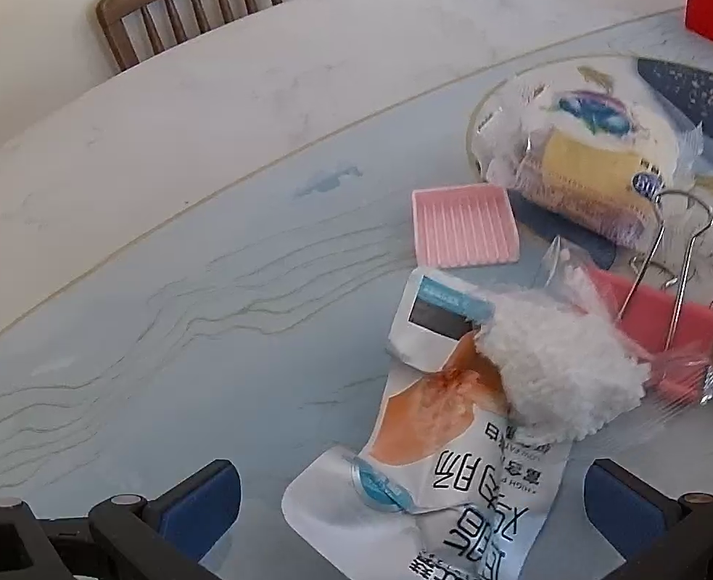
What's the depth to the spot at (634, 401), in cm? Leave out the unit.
14.1
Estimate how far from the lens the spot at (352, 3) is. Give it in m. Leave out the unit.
0.484
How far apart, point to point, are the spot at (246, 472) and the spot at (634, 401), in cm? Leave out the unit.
12.7
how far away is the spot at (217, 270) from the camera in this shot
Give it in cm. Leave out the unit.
24.7
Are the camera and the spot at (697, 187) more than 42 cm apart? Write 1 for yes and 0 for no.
0
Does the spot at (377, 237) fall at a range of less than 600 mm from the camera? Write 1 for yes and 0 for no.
1
